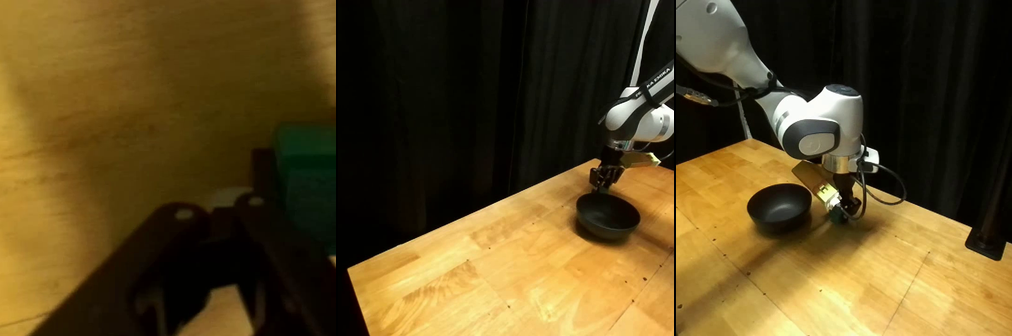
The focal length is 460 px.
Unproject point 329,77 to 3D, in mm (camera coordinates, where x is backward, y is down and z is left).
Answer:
(-166, -34, -60)

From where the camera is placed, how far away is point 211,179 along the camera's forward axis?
0.19m

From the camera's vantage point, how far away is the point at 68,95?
0.588 feet

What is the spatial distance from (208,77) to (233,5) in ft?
0.09

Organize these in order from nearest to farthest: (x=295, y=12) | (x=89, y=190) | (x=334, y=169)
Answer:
(x=334, y=169), (x=295, y=12), (x=89, y=190)

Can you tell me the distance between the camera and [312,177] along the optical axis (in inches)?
5.45

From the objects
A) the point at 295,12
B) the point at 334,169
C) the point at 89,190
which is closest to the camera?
the point at 334,169

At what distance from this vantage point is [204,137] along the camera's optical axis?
7.14 inches

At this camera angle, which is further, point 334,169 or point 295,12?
point 295,12

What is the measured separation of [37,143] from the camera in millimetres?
188

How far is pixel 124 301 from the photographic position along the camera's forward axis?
91 mm

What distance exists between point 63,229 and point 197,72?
8.6 cm

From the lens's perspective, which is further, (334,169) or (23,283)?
(23,283)

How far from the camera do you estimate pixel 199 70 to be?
6.74 inches

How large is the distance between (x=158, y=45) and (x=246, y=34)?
0.03 meters

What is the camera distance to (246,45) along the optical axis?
0.17 metres

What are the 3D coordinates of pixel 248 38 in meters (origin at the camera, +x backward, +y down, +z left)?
(-0.165, -0.047, -0.029)

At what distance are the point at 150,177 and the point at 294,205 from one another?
0.07 m

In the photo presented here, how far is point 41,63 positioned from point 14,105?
0.064 ft

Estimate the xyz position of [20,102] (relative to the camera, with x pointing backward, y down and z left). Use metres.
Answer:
(-0.182, -0.024, 0.053)

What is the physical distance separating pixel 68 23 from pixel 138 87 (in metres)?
0.03

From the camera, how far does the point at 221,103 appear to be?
17.5 centimetres

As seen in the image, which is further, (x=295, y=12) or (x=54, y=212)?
(x=54, y=212)
